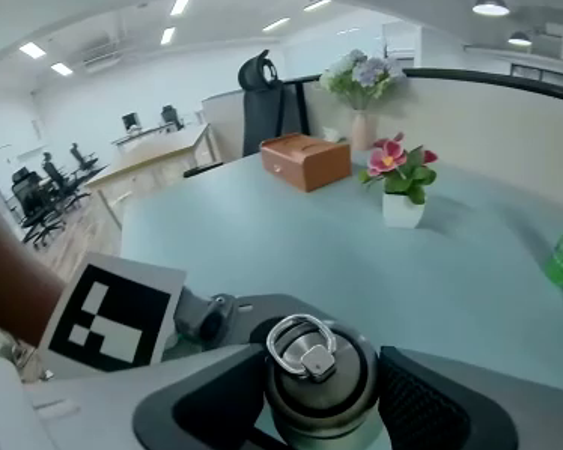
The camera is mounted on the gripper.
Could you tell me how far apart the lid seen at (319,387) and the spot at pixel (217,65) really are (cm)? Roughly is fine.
654 cm
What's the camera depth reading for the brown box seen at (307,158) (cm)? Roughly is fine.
49 cm
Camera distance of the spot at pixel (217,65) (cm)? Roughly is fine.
499 cm
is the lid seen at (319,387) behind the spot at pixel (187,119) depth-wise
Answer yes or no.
no
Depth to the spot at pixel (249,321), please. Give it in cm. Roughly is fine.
14 cm
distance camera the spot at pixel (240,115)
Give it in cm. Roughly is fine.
161 cm
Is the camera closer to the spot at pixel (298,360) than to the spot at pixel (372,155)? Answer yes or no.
yes
